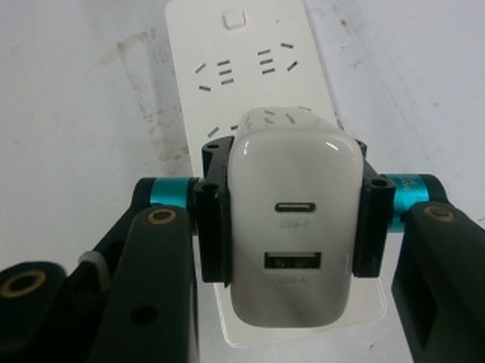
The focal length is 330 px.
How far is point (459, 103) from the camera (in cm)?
20.6
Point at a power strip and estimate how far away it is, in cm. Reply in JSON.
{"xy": [244, 52], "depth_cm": 19.8}
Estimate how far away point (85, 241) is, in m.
0.221
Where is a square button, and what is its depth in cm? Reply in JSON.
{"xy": [234, 15], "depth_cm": 20.2}
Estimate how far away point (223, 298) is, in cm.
17.5
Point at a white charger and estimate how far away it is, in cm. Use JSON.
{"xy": [296, 167], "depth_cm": 8.4}
